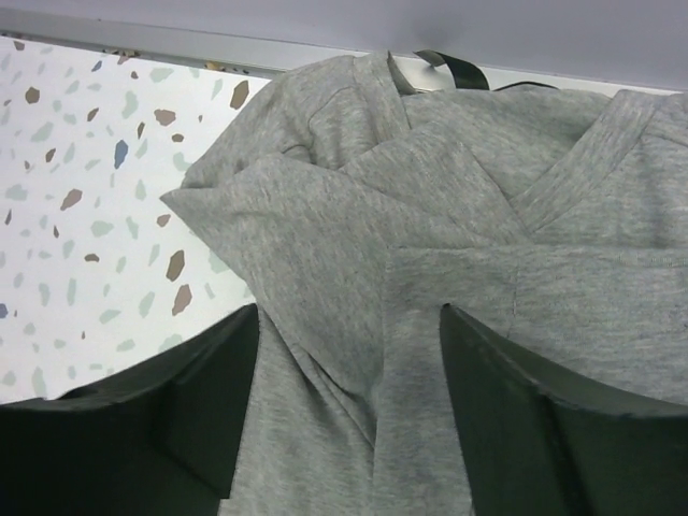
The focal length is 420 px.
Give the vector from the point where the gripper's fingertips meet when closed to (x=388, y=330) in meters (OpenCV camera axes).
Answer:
(0.018, 0.013, 0.051)

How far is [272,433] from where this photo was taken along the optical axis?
0.22m

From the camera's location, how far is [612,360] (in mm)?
170

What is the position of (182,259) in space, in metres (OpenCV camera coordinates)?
(-0.109, -0.003, 0.271)

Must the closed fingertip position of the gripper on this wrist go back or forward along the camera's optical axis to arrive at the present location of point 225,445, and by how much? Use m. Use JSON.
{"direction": "back", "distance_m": 0.041}

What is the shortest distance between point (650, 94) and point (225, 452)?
0.23 meters

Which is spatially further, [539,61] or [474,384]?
[539,61]

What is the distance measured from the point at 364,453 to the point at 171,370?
13.8 cm

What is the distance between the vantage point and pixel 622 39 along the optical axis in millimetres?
191

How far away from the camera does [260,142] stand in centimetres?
24.5

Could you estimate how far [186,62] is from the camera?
0.32m

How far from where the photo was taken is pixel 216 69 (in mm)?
315

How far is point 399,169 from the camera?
203mm

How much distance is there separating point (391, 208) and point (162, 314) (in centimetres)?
16.9

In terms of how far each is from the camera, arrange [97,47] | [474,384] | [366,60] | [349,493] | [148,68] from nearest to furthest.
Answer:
[474,384], [349,493], [366,60], [148,68], [97,47]

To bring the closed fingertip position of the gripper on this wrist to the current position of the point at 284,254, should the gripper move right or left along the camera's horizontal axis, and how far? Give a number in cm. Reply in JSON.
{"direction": "left", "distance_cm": 3.2}

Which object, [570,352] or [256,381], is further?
[256,381]

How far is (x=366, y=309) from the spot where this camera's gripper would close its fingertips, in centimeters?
5.5

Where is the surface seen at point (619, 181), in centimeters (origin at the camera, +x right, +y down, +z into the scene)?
(11.7, -3.7, 18.4)

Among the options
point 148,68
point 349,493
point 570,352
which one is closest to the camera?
point 570,352

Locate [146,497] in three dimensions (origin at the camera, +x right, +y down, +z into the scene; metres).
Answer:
(-0.035, 0.040, 0.071)

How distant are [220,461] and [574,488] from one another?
8.0 centimetres

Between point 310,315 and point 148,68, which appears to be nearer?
point 310,315

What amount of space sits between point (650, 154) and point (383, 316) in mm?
136

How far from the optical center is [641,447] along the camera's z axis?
0.05 m

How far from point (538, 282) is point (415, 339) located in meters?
0.06

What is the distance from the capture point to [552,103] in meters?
0.20
